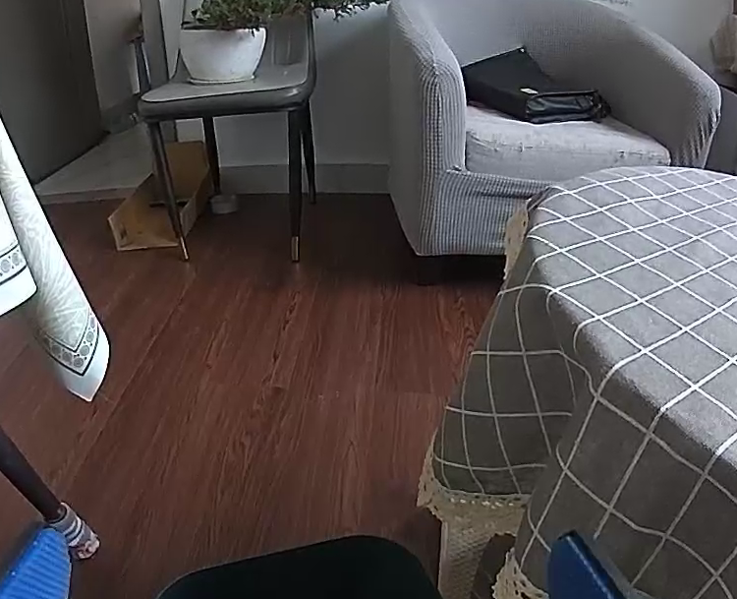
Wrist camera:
(1) Please verify whether the lens is less than 900 mm from the dark leg at <5, 457>. (Y/N)
Solution: Y
(2) Let me check the distance from the grey armchair at <566, 144> to the potted plant at <231, 34>. Reply in plain English.
Solution: About 800 mm.
(3) How far does the camera sit from the potted plant at <231, 34>? Reply in plain English.
Solution: That's 1322 mm.
